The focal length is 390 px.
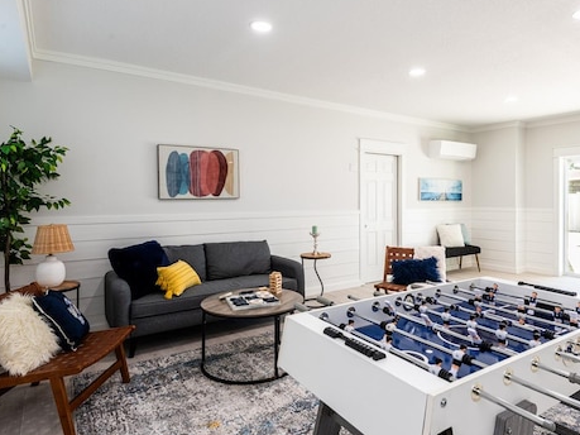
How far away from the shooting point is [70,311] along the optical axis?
8.68 feet

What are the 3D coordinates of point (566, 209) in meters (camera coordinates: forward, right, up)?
(5.95, 4.49, 0.13)

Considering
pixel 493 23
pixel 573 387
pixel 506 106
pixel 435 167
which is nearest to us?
pixel 573 387

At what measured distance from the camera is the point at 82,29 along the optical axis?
10.2ft

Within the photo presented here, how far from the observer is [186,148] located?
4.19 metres

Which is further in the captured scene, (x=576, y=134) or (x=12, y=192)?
(x=576, y=134)

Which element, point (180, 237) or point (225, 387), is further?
point (180, 237)

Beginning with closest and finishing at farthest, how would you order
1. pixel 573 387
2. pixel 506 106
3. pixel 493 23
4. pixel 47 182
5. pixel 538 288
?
pixel 573 387 < pixel 538 288 < pixel 493 23 < pixel 47 182 < pixel 506 106

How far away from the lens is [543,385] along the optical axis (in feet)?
4.50

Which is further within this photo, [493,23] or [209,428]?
[493,23]

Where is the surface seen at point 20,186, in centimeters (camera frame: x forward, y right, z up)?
(336, -219, 26)

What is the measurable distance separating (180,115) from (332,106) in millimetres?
2039

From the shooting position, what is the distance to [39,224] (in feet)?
11.7

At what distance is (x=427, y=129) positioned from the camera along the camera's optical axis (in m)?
6.27

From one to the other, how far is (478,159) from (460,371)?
249 inches

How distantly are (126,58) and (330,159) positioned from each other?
2.64 meters

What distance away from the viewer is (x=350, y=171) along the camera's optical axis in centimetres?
539

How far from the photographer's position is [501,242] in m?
6.47

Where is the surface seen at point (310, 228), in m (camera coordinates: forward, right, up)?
(5.06, 0.28, -0.14)

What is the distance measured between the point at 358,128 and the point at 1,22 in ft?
13.2

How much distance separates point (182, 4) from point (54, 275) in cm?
225

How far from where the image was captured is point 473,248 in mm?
6309

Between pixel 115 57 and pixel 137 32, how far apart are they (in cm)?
71
